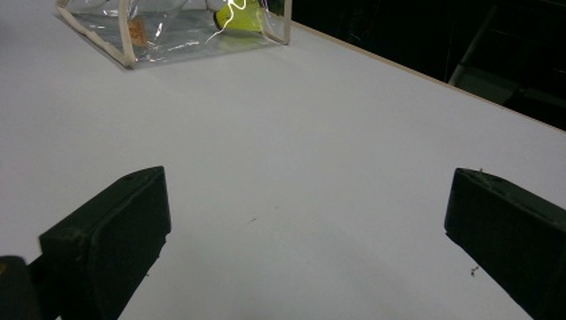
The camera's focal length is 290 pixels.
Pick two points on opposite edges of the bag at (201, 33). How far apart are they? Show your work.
Physical size ≈ 27.9 cm
Opposite edges: (79, 33), (289, 33)
Size in the image = 289 - 79 = 210 px
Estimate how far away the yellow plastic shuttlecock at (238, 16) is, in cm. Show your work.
Physical size ≈ 7.1 cm
Opposite edges: (214, 16), (260, 16)
Size in the image = 260 - 214 = 46 px
Distance from the camera = focal length · physical size / size in the image = 290 · 7.1 / 46 = 44.8 cm
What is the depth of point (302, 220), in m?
0.183
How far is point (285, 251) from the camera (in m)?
0.164
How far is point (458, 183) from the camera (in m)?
0.087
